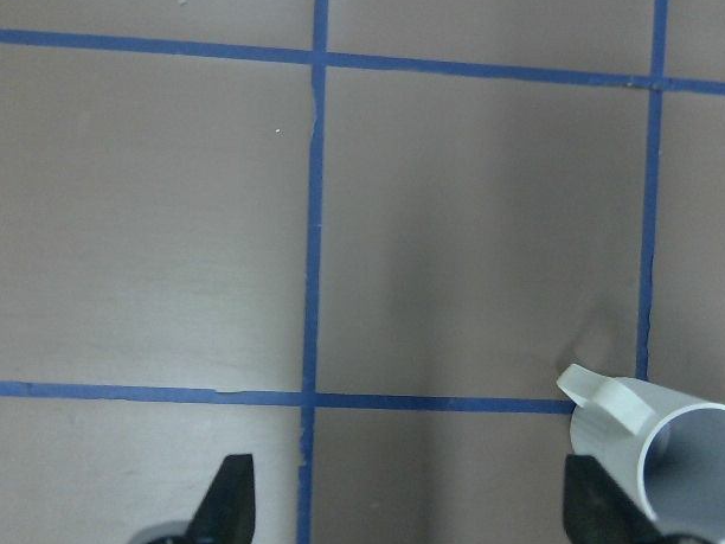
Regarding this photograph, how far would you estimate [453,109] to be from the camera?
39.0 cm

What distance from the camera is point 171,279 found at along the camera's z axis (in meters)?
0.379

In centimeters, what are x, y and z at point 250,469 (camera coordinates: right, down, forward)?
(-2.9, 5.0, 14.0)

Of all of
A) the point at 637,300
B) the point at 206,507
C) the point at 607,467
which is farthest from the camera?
the point at 637,300

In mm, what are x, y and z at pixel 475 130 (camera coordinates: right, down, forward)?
(80, -100, 391)

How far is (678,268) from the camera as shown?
0.402m

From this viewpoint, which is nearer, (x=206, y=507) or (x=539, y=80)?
(x=206, y=507)

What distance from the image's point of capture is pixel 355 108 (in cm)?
38.6

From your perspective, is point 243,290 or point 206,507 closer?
point 206,507

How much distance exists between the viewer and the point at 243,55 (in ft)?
1.251

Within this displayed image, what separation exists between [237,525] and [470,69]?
349 millimetres

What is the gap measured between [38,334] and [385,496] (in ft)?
0.868

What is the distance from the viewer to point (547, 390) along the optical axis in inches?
15.61

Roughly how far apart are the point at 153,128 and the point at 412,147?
0.180 meters

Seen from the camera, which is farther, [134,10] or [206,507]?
[134,10]

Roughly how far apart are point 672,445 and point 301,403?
26.5 cm

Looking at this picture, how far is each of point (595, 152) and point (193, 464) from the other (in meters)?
0.361

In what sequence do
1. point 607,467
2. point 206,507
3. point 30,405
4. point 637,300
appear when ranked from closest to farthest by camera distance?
point 206,507, point 607,467, point 30,405, point 637,300

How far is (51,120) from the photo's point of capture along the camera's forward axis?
1.224ft

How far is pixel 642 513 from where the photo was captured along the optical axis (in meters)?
0.116

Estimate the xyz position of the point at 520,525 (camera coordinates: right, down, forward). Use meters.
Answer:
(0.114, 0.183, 0.396)

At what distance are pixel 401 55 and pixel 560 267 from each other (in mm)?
189

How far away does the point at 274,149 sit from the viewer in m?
0.383
